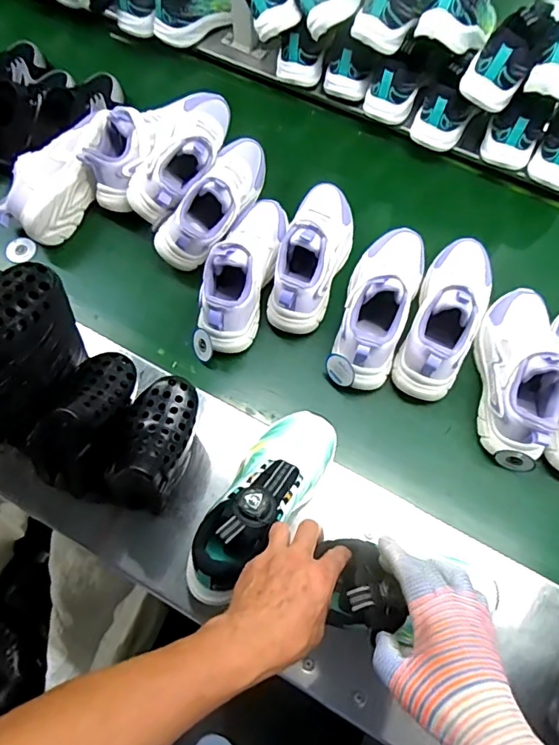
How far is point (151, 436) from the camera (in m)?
0.523
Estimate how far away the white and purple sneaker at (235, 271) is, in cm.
71.4
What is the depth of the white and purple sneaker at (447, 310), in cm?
68.5
